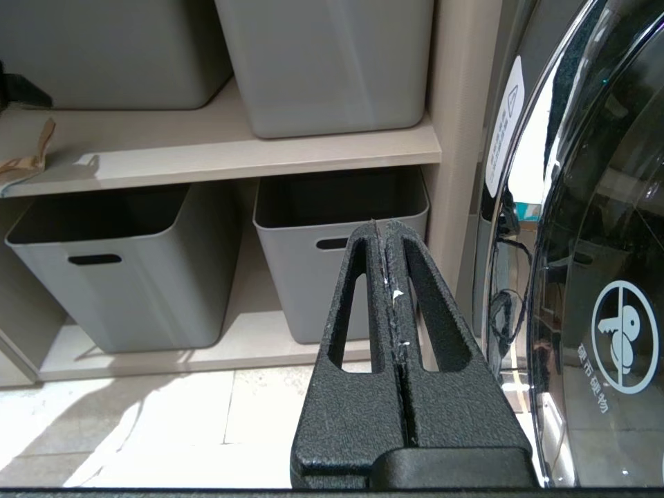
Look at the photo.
**Camera distance of the spot at pixel 115,342? Report lengths in centimeters.**
81.7

**Please report the distance between the lens and the spot at pixel 429,146. Report lengths in centimeters.**
54.6

**Depth check: which is nearer the camera, the spot at pixel 232,249 or the spot at pixel 102,467?**
spot at pixel 102,467

**Can you tell how far the spot at pixel 90,314 is from the camera? Report lengths in centimeters.**
75.4

**How far would I have to move to get from the spot at pixel 102,467 to the spot at pixel 90,314 in a straight line? Report lengths in centimeters.**
25.0

**ok so the spot at pixel 345,95 and the spot at pixel 274,272, which one is further away from the camera in this shot**
spot at pixel 274,272

**How far apart, point to point, are the spot at pixel 274,272 and the spot at pixel 345,95? Report lengths in centimeters.**
28.9

